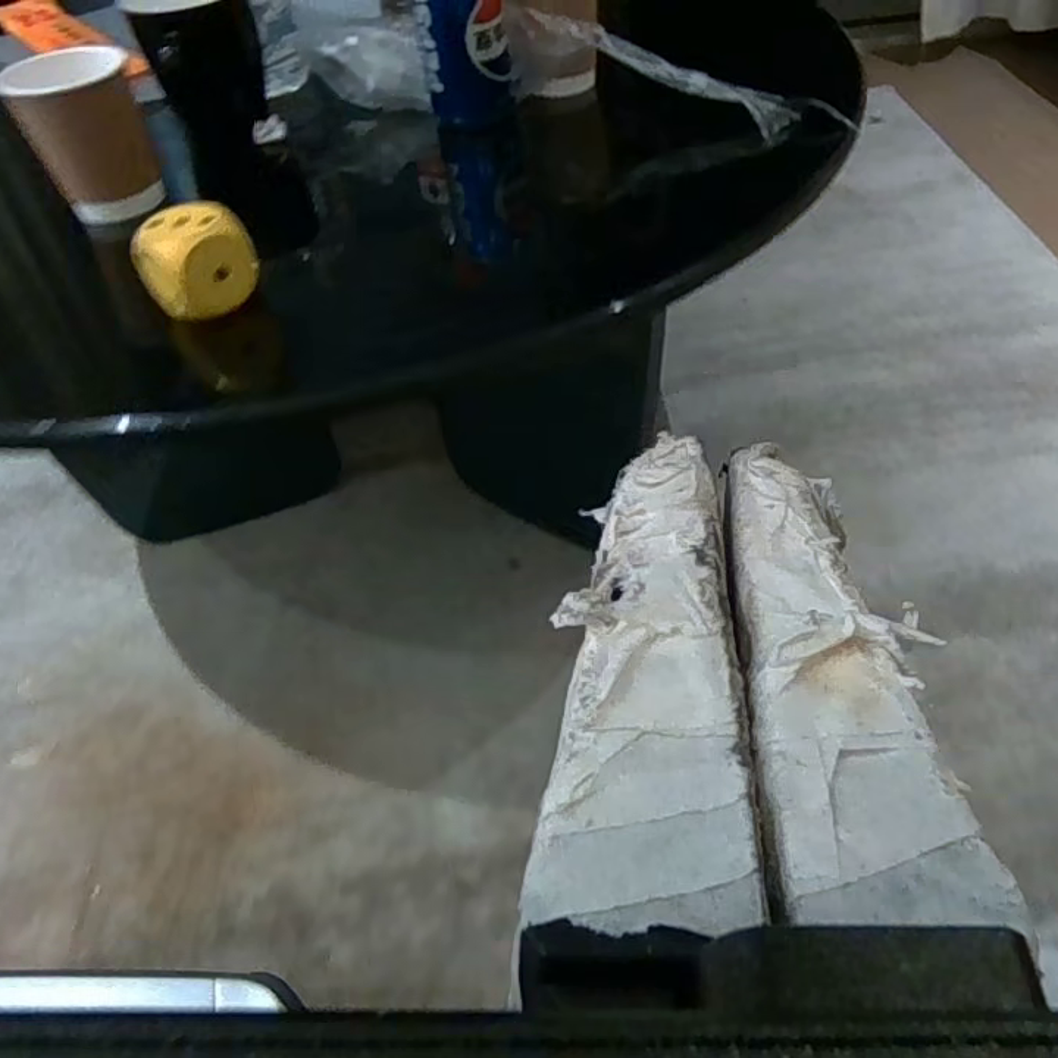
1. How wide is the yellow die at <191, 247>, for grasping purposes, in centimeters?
About 6.8 centimeters, judging by the image.
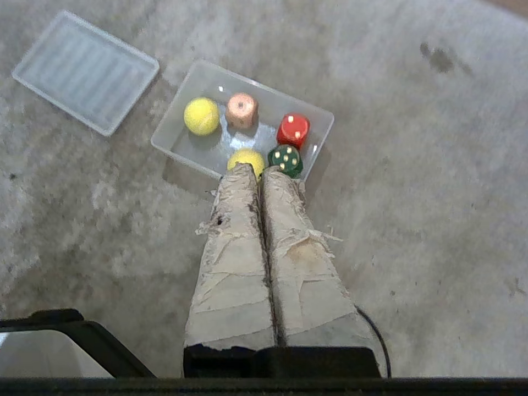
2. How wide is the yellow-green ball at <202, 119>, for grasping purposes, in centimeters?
About 6.3 centimeters, judging by the image.
